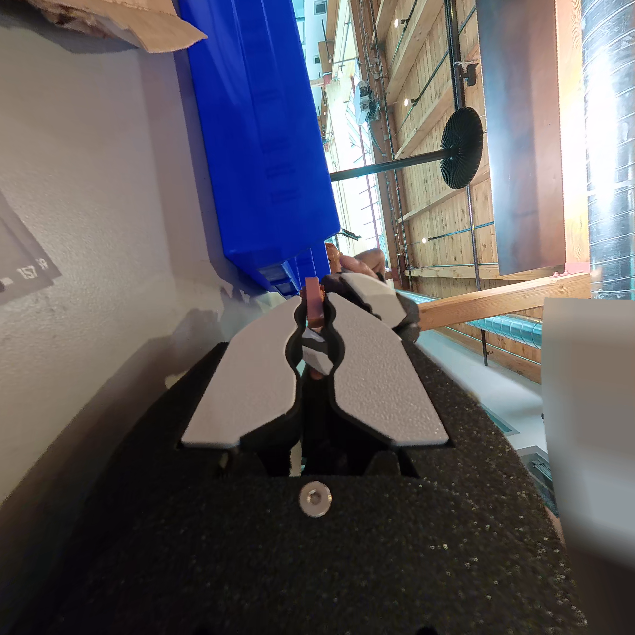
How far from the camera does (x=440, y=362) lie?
396.9 cm

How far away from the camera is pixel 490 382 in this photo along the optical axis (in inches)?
125.68

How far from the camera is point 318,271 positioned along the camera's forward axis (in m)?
0.426

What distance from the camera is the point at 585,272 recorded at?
193.1 cm

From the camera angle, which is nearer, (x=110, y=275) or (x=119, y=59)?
(x=110, y=275)

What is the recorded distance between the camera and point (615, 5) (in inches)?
51.80

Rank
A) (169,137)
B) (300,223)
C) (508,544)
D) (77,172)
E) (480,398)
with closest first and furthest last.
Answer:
(508,544), (77,172), (169,137), (300,223), (480,398)

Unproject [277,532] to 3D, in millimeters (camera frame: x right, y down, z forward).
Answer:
(-7, 37, 45)

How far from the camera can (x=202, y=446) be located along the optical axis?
0.063m

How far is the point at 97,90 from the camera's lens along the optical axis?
0.110m

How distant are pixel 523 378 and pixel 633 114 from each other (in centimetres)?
262.4

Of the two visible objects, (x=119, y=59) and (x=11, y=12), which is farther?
(x=119, y=59)

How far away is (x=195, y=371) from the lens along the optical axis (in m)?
0.083

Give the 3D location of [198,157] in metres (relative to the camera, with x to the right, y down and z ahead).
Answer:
(-0.098, -0.133, 0.220)

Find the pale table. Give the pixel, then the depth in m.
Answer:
(86,172), 0.095 m

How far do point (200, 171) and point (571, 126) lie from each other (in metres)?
2.717

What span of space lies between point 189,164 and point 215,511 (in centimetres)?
22.3

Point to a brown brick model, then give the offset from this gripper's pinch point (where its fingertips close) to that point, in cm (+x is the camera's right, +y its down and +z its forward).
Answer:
[313, 299], offset (-0.1, 0.0, -0.7)

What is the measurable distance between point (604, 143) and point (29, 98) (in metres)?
2.330

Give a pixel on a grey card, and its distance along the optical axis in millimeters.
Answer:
(24, 261), 60 millimeters
